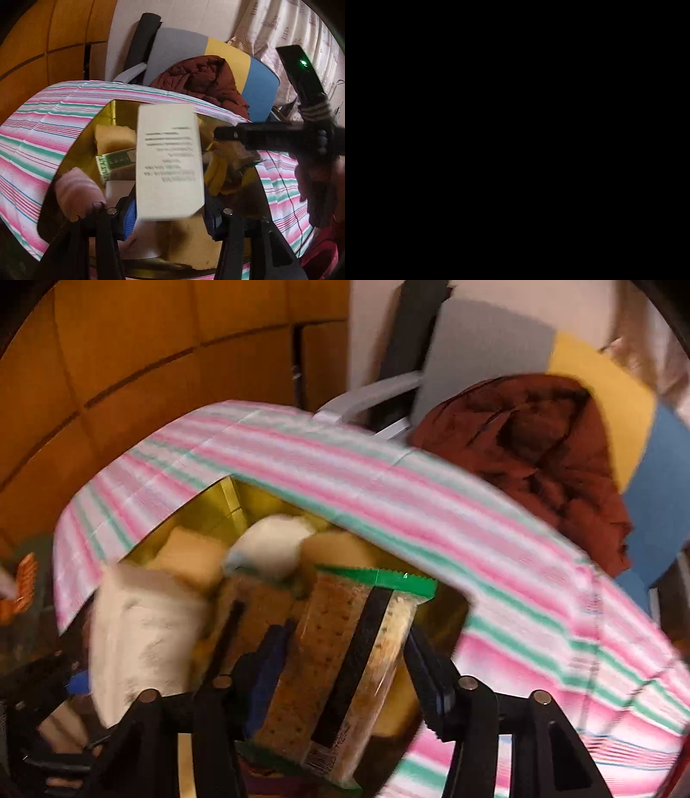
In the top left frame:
1. How much distance lies between the gold container located at x=112, y=112 and the white box located at x=170, y=161, point to point, in centimetres? Answer in JSON.
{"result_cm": 21.6}
2. I want to know how far the white box located at x=170, y=161 is from the camera. (Unit: centimetres) Answer in JSON.
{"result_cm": 10.1}
3. From where the camera sits, does the gold container located at x=112, y=112 lie nearer than the green carton located at x=116, y=160? Answer in JSON.
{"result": false}
4. Estimate the camera's range to the spot at x=160, y=98. (Unit: centimetres) Answer in JSON.
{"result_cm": 39.2}
5. What is the depth value of the spot at x=125, y=89, in centimetres? Answer in JSON.
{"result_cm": 40.0}
6. Give me the range from the camera to the spot at x=261, y=184. (Unit: centimetres) Answer in JSON.
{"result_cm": 16.4}
7. Estimate the distance between the camera and the spot at x=253, y=59. (Unit: centimetres) Answer in JSON.
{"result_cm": 72.5}
8. Is the spot at x=104, y=126 more in the foreground than the spot at x=173, y=179? Answer in JSON.
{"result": false}
